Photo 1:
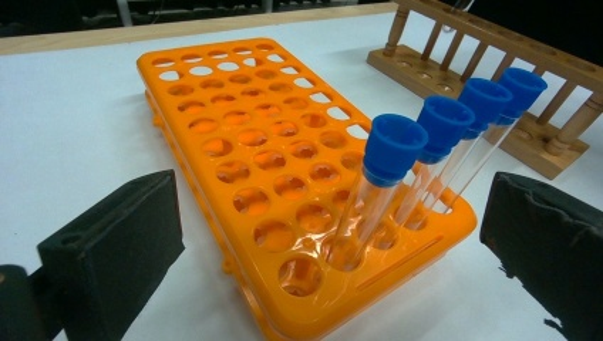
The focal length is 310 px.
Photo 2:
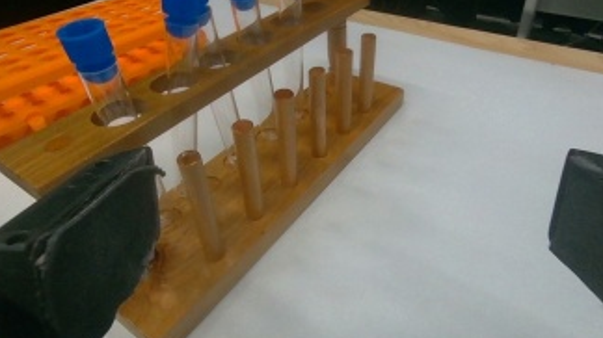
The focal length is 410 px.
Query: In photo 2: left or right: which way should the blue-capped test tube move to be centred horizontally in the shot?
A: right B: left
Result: A
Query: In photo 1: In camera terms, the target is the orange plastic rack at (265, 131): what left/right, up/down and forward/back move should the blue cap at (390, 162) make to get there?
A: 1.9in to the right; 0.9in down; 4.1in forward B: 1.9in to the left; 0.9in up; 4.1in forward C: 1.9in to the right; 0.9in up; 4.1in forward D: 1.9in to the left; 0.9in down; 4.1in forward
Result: B
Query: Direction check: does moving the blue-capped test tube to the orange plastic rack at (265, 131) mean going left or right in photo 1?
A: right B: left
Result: B
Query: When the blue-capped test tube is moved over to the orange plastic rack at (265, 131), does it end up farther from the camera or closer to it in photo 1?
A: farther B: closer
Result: A
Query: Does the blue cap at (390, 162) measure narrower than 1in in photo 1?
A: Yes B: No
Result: A
